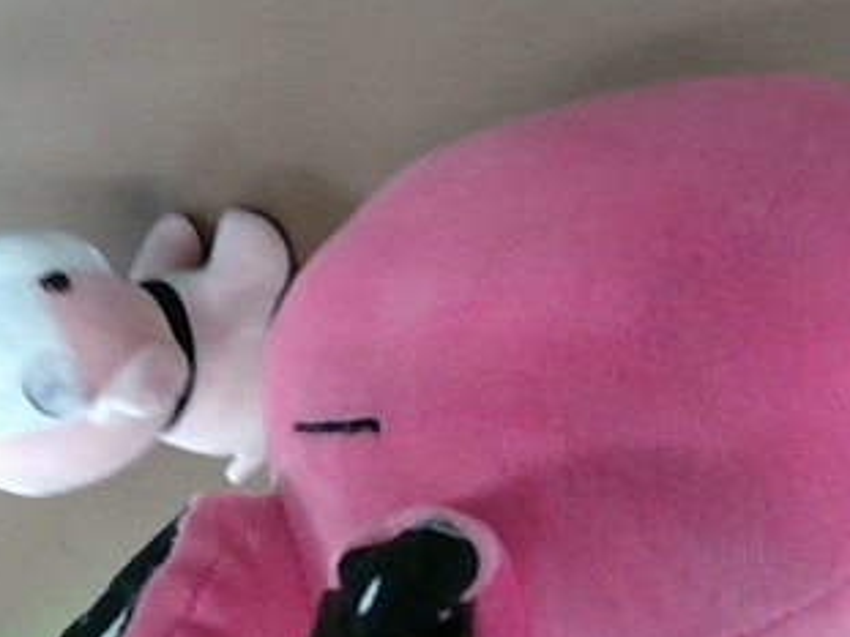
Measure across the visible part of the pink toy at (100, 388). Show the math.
Real span ≈ 9.6 cm
Edges: (92, 247), (105, 474)
Span in the image = √((105 - 92)² + (474 - 247)²) = 227 px
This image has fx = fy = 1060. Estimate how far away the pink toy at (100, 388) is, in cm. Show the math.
Distance = focal length · real span / span in the image = 1060 · 9.6 / 227 = 44.8 cm
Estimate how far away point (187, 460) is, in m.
0.639
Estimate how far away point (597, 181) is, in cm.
21.1
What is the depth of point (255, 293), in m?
0.504
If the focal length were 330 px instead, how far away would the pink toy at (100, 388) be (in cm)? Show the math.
Distance = focal length · real span / span in the image = 330 · 9.6 / 227 = 14.0 cm
